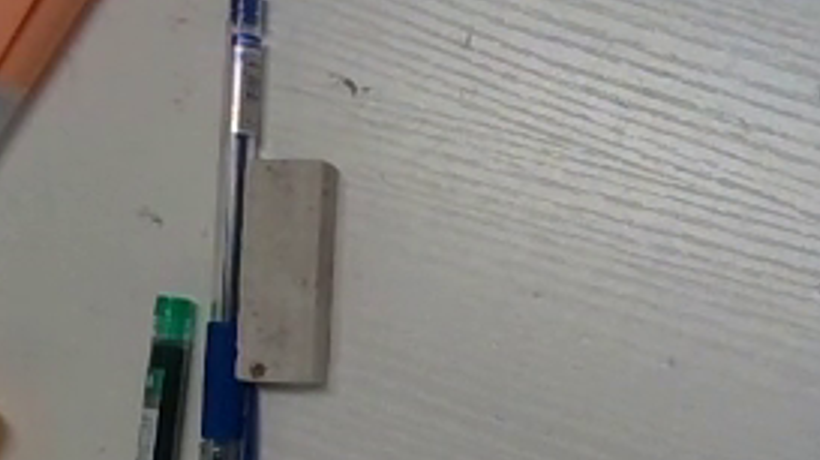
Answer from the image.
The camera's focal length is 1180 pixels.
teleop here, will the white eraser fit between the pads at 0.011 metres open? Nope
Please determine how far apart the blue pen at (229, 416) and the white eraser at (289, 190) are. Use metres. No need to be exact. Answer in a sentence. They're about 0.06 metres apart.
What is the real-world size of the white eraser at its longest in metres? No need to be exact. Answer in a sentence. It's 0.05 metres long.
